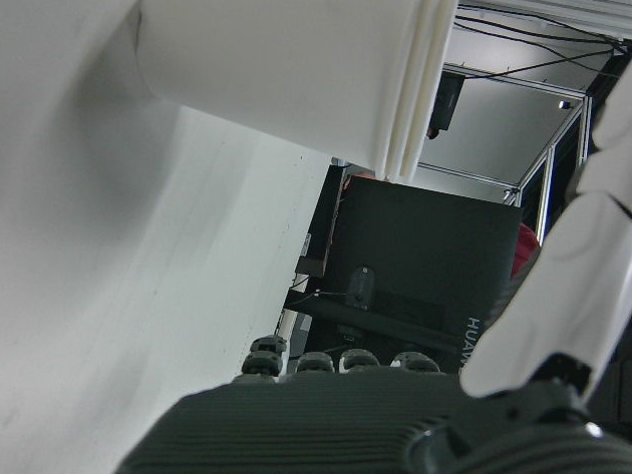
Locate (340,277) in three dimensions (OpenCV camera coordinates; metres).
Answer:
(0.044, 0.072, 0.836)

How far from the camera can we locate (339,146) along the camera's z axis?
183 millimetres

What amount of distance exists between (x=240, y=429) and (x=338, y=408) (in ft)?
0.061

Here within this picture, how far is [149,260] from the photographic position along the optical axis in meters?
0.241

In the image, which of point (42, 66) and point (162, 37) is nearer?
point (42, 66)

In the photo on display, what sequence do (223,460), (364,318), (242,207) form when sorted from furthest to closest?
(364,318) > (242,207) > (223,460)

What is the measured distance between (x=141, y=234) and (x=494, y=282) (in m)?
0.691

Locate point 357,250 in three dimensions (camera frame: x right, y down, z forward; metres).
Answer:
(0.076, 0.024, 0.845)

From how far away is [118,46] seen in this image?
0.177 meters

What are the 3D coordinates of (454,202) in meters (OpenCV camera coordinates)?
(0.251, -0.062, 0.841)

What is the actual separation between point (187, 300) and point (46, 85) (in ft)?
0.581

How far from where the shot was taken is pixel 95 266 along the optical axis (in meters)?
0.197

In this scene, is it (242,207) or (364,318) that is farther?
(364,318)

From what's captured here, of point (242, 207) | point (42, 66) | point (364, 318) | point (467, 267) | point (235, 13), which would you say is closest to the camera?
point (42, 66)

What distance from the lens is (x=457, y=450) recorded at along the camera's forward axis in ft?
0.253

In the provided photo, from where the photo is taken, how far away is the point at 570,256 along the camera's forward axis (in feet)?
0.274

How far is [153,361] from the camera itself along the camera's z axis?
277 millimetres

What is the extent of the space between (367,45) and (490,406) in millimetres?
122

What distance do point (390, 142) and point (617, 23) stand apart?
2.778 feet

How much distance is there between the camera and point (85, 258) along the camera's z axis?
189mm

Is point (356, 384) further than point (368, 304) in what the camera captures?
No

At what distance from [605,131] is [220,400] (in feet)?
0.307

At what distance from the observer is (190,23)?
6.98 inches
